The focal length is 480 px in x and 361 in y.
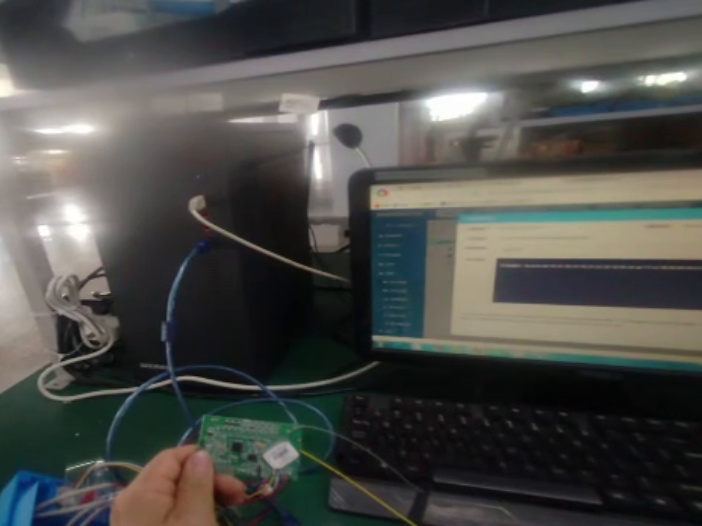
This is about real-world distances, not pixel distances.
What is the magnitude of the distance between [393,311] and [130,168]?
0.341 m

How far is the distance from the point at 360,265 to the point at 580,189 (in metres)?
0.201

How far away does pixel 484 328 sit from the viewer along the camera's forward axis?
1.699 ft

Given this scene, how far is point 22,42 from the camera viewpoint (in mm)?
397

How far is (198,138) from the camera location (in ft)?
1.466

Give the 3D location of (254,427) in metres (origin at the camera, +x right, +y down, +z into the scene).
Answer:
(-0.062, 0.142, 0.302)

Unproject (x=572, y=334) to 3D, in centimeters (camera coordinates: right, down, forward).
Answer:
(19.7, 8.9, 51.0)

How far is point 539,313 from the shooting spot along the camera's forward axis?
0.505 metres

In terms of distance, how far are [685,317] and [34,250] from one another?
66.5 cm

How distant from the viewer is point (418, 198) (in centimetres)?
47.5

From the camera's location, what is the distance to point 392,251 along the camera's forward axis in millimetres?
501

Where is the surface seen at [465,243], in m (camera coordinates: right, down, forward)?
(0.101, -0.024, 0.490)

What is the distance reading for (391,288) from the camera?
1.694ft

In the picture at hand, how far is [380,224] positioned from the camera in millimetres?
493

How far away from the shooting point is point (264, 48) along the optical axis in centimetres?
39.9
